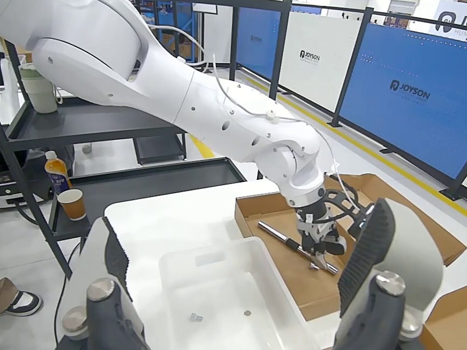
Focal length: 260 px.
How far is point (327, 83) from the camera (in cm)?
254.8
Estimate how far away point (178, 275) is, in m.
0.52
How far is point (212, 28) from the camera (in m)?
3.33
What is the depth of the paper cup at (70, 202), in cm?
81.4
